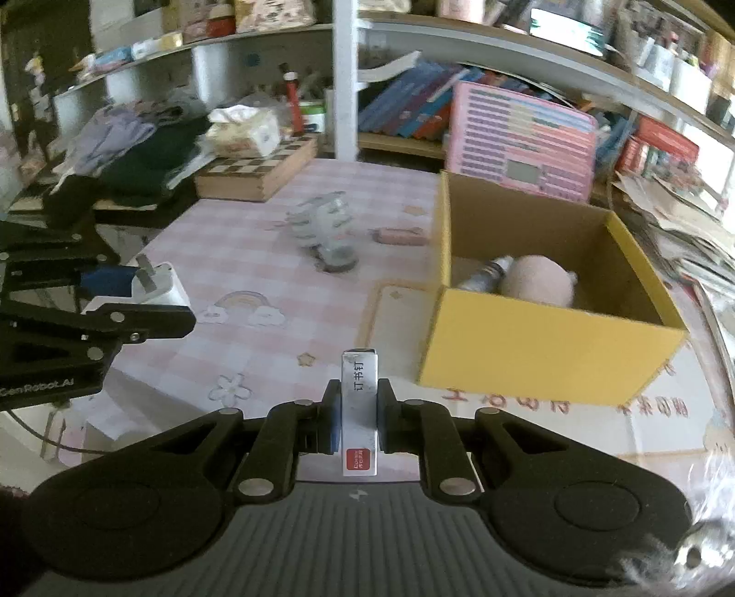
I wonder if the grey toy truck located at (321, 225) is further away from the camera than the slim staple box located at (359, 408). (yes/no)
Yes
the pink bar located at (398, 236) vs the yellow box located at (542, 340), which is further away
Reply in plain English.
When the pink bar located at (398, 236) and the yellow box located at (542, 340) are compared by camera distance, the farther is the pink bar.
Which sits in front relative to the camera, the pink checked table located at (239, 256) or the point at (503, 294)? Reply in plain English.
In the comparison between the pink checked table located at (239, 256) and the point at (503, 294), the closer to the camera is the point at (503, 294).
Who's closer to the camera, the small bottle located at (484, 273) or the pink plush located at (537, 280)? Reply in plain English.
For the small bottle located at (484, 273) versus the pink plush located at (537, 280), closer to the camera is the pink plush.
how far away is the point at (166, 242) from the camera in this shot
Use inches. Reply in plain English.
From where the picture was taken, the point at (166, 242) is about 19 inches away.
